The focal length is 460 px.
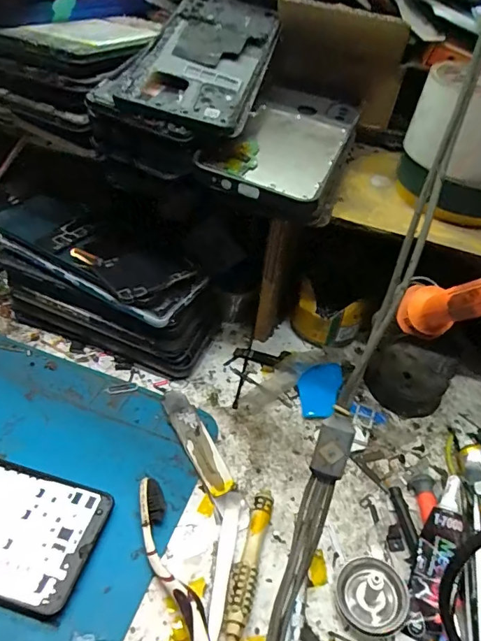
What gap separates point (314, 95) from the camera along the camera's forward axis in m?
0.367

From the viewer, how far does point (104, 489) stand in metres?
0.304

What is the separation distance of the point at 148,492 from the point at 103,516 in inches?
1.25

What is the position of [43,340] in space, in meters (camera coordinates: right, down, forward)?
(-0.175, 0.018, 0.408)

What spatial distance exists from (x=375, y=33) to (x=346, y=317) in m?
0.209

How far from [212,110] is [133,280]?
131 mm

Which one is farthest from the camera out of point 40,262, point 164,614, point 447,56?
point 40,262

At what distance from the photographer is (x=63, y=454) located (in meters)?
0.326

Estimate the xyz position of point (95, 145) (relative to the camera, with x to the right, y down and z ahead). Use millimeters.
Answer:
(-103, -124, 329)

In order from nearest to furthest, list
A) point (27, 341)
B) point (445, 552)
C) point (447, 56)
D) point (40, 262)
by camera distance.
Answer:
point (445, 552)
point (447, 56)
point (40, 262)
point (27, 341)

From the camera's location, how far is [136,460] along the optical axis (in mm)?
326

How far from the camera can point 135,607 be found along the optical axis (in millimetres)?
260

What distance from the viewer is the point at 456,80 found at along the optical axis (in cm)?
33.1

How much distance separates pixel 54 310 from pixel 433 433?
330mm

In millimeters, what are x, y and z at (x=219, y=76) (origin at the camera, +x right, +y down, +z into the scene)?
(-13, -155, 298)

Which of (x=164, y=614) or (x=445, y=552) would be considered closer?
(x=164, y=614)

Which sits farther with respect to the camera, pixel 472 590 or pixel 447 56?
pixel 447 56

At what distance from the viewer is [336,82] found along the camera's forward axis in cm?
34.3

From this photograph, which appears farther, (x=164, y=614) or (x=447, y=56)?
(x=447, y=56)

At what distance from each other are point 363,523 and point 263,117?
0.295 m

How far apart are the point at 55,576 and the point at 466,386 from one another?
0.357m

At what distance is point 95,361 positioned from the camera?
1.287ft

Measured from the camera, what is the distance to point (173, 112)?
268 millimetres
